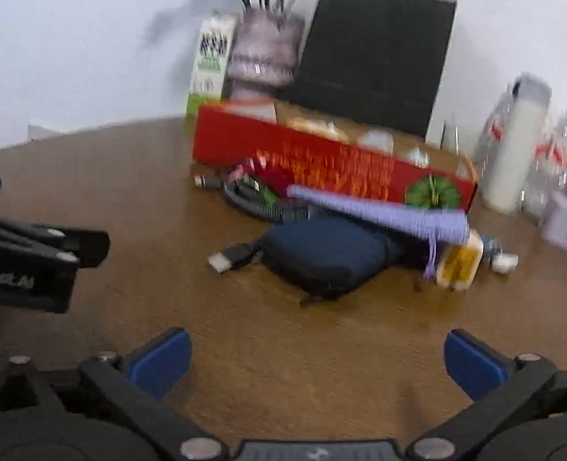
Prompt: Guess how far the point at column 350, row 38 is from the lens.
Response: ~0.625 m

Prompt: Locate the dark blue zip case and estimate the distance from the camera (m). It may not be in the frame, in which case answer "null".
Response: column 329, row 253, 0.248 m

Prompt: At what distance from the camera does the point at column 399, row 397 appear?
Response: ~0.176 m

Prompt: Seen from the camera, which is farther off, the point at column 356, row 287 or the red open box near column 319, row 162? It may not be in the frame, in which case answer "null".
Response: the red open box near column 319, row 162

